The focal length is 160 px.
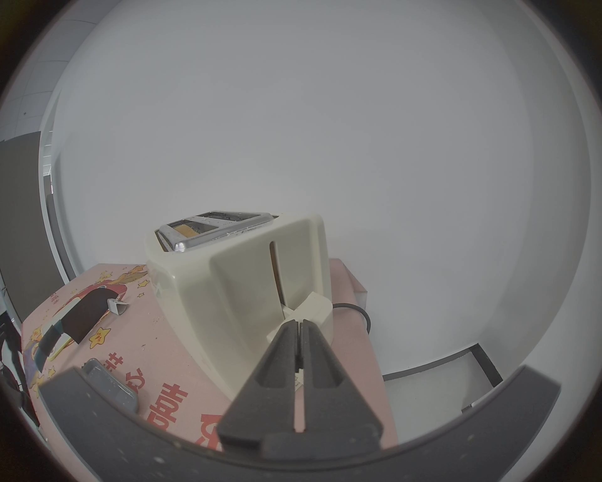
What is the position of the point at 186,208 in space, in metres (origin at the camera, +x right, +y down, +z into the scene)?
(-0.284, -0.082, 0.352)

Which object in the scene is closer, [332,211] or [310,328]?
[310,328]

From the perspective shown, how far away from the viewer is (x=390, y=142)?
0.904 ft

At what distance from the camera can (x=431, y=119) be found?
0.800 ft

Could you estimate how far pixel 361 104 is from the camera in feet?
0.838

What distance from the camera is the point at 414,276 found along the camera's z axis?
0.368 metres

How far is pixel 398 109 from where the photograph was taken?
0.249 metres

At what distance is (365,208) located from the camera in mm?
326

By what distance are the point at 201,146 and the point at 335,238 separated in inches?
14.54

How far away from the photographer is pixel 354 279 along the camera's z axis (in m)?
0.374

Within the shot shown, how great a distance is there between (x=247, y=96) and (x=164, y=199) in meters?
0.328

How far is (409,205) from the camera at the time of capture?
314 mm

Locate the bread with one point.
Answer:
(187, 231)

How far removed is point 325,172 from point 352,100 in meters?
0.164

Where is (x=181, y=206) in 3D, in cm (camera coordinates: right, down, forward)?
(-30.2, -8.8, 35.1)

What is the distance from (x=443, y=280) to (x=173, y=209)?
30.18 inches

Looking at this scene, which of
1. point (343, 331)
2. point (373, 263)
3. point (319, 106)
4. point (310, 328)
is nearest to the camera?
point (310, 328)
